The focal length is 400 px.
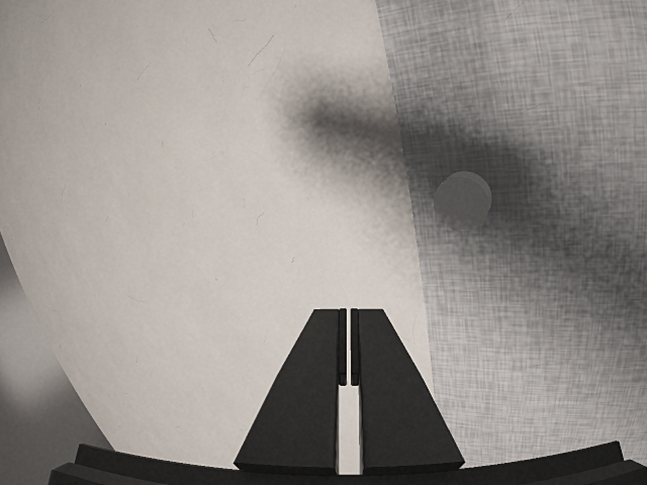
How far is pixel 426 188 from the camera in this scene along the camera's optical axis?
8.45 inches

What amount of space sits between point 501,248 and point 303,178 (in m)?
0.13

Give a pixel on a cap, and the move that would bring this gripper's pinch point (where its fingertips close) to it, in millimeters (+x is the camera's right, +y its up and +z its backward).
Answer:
(462,201), offset (62, 41, -82)

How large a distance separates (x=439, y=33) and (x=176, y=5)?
0.20 meters

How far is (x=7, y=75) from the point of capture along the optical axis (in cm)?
43.8

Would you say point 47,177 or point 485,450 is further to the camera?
point 47,177

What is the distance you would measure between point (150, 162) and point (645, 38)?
356 millimetres

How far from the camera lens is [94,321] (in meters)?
0.51

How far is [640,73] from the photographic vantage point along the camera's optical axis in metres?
0.14

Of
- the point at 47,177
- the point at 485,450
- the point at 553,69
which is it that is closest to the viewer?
the point at 553,69

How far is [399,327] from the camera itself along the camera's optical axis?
258 millimetres

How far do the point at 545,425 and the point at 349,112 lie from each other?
0.794 ft

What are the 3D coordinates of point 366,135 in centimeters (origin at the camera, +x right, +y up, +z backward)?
(2.4, 6.0, -22.2)

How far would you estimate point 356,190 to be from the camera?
0.24 meters

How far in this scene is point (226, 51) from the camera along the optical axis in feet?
0.81

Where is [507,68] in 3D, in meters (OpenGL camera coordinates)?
(0.089, 0.085, -0.170)

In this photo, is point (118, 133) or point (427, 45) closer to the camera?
point (427, 45)

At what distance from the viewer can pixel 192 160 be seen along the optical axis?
29.5 centimetres
